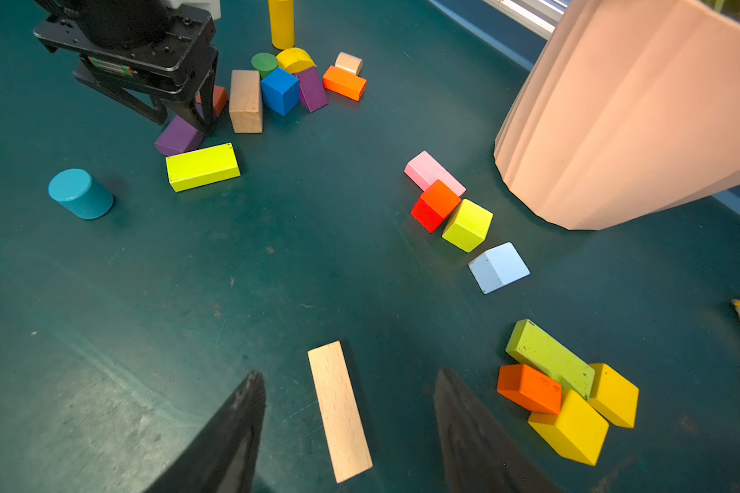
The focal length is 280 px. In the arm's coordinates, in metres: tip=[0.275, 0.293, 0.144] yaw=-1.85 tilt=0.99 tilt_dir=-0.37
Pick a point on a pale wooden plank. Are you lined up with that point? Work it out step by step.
Pale wooden plank: pixel (348, 447)
Spot straight below the gripper: (323, 395)
Gap right in the picture ≈ 0.017 m
Gap up in the picture ≈ -0.028 m
Picture right, in the arm's axes = (cos(yaw), sin(yaw)) = (cos(-1.85), sin(-1.85)) = (-0.276, -0.961)
Picture up, in the arm's axes = (-sin(yaw), cos(yaw)) = (0.961, -0.276)
Move = gap right × picture right + gap up × picture up = 0.017 × (-0.276, -0.961) + (-0.028) × (0.961, -0.276) = (-0.032, -0.009) m
Goal = tip + move = (0.275, 0.293) + (-0.032, -0.009) = (0.243, 0.284) m
Length of the move = √((-0.032)² + (-0.009)²) = 0.033 m
Lined up (within 0.02 m)? 0.033 ≥ 0.02, so no
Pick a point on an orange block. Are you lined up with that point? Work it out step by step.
Orange block: pixel (527, 387)
Spot straight below the gripper: (323, 395)
Gap right in the picture ≈ 0.146 m
Gap up in the picture ≈ 0.005 m
Picture right, in the arm's axes = (cos(yaw), sin(yaw)) = (cos(-1.85), sin(-1.85)) = (-0.276, -0.961)
Picture up, in the arm's axes = (-sin(yaw), cos(yaw)) = (0.961, -0.276)
Move = gap right × picture right + gap up × picture up = 0.146 × (-0.276, -0.961) + 0.005 × (0.961, -0.276) = (-0.035, -0.142) m
Goal = tip + move = (0.275, 0.293) + (-0.035, -0.142) = (0.240, 0.151) m
Length of the move = √((-0.035)² + (-0.142)²) = 0.146 m
Lined up (within 0.02 m)? 0.146 ≥ 0.02, so no
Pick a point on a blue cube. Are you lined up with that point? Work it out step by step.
Blue cube: pixel (279, 85)
Spot straight below the gripper: (323, 395)
Gap right in the picture ≈ -0.063 m
Gap up in the picture ≈ 0.276 m
Picture right, in the arm's axes = (cos(yaw), sin(yaw)) = (cos(-1.85), sin(-1.85)) = (-0.276, -0.961)
Picture up, in the arm's axes = (-sin(yaw), cos(yaw)) = (0.961, -0.276)
Move = gap right × picture right + gap up × picture up = -0.063 × (-0.276, -0.961) + 0.276 × (0.961, -0.276) = (0.283, -0.016) m
Goal = tip + move = (0.275, 0.293) + (0.283, -0.016) = (0.558, 0.277) m
Length of the move = √(0.283² + (-0.016)²) = 0.283 m
Lined up (within 0.02 m)? 0.283 ≥ 0.02, so no
